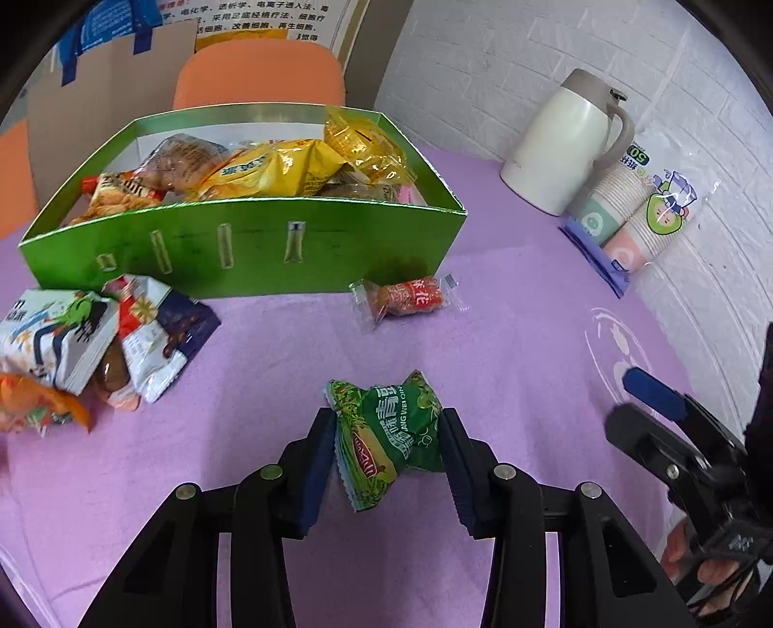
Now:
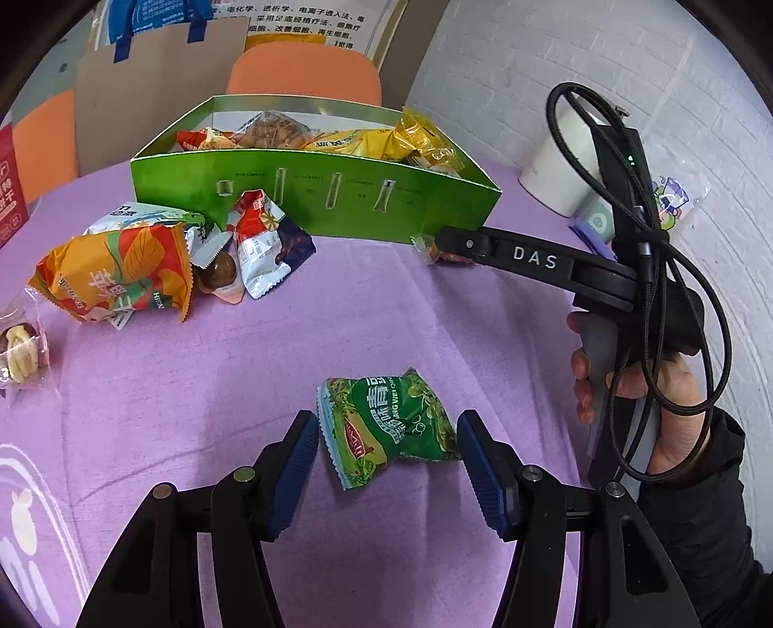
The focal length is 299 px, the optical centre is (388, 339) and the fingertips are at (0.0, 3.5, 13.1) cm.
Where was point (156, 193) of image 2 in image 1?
[52, 273]
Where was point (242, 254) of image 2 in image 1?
[126, 353]
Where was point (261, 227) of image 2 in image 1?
[136, 321]
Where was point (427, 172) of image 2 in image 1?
[351, 203]
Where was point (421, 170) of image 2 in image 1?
[340, 201]
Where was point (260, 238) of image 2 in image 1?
[138, 334]
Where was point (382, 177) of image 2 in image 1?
[286, 219]
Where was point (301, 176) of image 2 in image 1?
[183, 235]
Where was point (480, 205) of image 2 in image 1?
[439, 233]
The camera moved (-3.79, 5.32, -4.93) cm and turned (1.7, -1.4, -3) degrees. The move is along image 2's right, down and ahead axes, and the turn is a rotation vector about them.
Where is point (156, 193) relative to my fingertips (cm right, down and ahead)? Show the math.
In image 1: (52, 273)
Lens distortion: too large to triangulate
Depth by eye ≈ 13.7 cm
Right of the camera ≈ -15.6 cm
Down from the camera ≈ -9.9 cm
From the fingertips = (right, down, depth) − fingertips = (-15.6, -9.9, 13.7) − (0.0, 3.5, 13.1) = (-15.6, -13.4, 0.6) cm
If I closed now, would that point be between the fingertips? no
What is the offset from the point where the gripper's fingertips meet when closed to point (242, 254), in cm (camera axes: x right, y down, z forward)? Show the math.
In image 1: (126, 353)
Lens distortion: too large to triangulate
Depth by eye ≈ 15.5 cm
Right of the camera ≈ -8.5 cm
Down from the camera ≈ -5.0 cm
From the fingertips = (right, down, depth) − fingertips = (-8.5, -5.0, 15.5) − (0.0, 3.5, 13.1) = (-8.5, -8.5, 2.4) cm
If I closed now, would that point be between the fingertips? no
